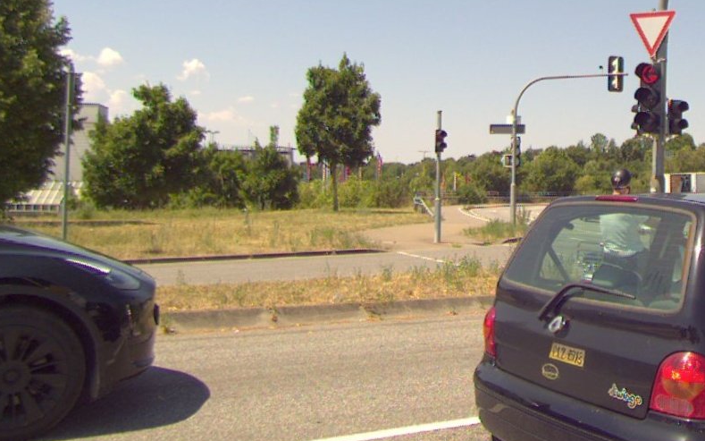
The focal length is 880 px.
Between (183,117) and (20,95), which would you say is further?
(183,117)

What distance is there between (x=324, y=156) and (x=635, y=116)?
33.8 m

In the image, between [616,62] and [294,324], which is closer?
[294,324]

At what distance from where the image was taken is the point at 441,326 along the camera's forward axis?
8480 millimetres

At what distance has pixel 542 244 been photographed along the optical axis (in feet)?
13.5

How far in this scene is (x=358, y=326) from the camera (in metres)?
8.37

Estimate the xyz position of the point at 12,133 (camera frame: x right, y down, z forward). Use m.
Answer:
(-8.92, -2.29, 25.93)

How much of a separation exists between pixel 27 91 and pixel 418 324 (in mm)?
20435

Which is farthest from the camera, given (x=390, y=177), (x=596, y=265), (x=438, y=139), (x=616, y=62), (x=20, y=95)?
(x=390, y=177)

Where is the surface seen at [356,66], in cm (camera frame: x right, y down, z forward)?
(30, -789, 4760)

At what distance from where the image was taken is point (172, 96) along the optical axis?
45188 millimetres

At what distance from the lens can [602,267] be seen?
364 centimetres

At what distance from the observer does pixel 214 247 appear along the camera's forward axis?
675 inches

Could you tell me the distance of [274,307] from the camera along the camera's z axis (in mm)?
8852

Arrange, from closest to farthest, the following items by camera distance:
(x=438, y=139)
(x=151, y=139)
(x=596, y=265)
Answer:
1. (x=596, y=265)
2. (x=438, y=139)
3. (x=151, y=139)

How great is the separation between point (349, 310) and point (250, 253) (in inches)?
323

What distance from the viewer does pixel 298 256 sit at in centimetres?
1654

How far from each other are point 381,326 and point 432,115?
15.2 metres

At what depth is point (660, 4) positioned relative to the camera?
13.8m

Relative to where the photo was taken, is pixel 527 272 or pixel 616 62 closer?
pixel 527 272

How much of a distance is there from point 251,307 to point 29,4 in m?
20.4

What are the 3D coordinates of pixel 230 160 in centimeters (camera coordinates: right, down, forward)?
(-873, -431, 6846)

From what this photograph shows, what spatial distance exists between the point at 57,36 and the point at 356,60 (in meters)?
22.7
